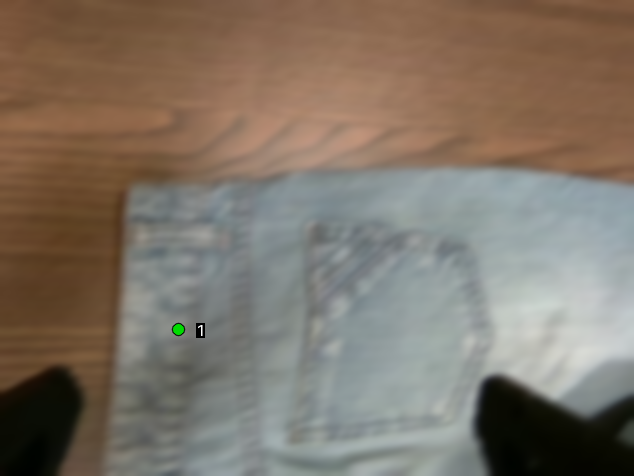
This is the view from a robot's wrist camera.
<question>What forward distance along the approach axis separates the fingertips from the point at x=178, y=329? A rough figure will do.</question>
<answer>About 13 centimetres.</answer>
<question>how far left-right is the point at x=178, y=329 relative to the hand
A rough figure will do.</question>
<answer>6 centimetres to the left.</answer>
